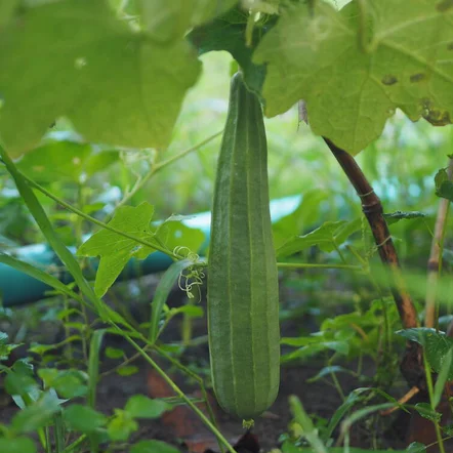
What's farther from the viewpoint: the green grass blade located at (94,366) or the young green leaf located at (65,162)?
the young green leaf
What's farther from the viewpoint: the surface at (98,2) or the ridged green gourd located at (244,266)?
the ridged green gourd located at (244,266)
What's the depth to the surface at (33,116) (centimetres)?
72.1 cm
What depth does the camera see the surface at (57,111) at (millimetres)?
725 mm
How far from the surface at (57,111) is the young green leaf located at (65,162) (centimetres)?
48.0 cm
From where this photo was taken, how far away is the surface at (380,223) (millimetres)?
945 mm
